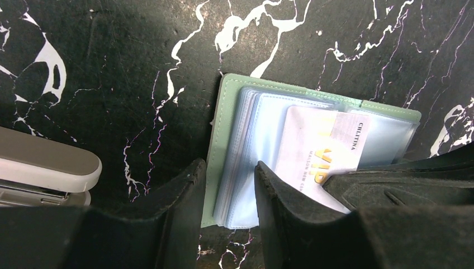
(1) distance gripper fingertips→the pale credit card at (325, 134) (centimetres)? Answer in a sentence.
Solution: The distance separating the pale credit card at (325, 134) from the fingertips is 6.3 centimetres.
